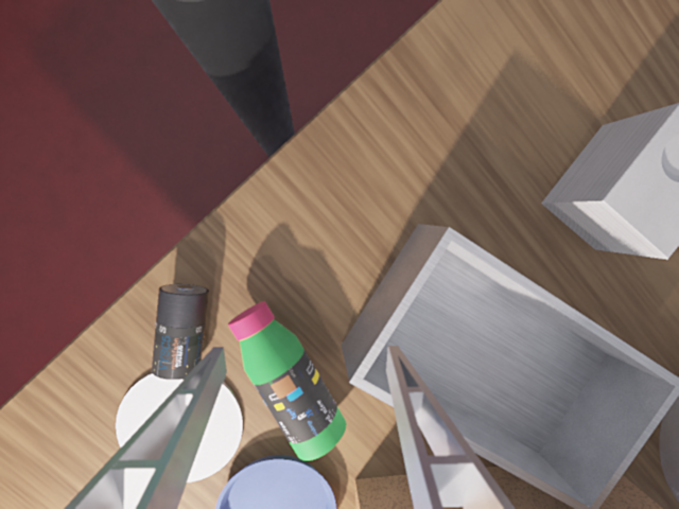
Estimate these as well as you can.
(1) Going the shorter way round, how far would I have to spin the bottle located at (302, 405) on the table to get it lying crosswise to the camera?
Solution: about 61 deg
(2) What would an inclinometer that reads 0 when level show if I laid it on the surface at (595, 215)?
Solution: about 90 deg
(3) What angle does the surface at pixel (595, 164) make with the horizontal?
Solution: about 90 deg
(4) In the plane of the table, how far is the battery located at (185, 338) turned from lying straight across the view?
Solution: about 82 deg
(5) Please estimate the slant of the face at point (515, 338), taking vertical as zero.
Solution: about 90 deg
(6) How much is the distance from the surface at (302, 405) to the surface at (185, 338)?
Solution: about 4 in
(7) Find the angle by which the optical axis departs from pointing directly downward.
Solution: about 8 deg
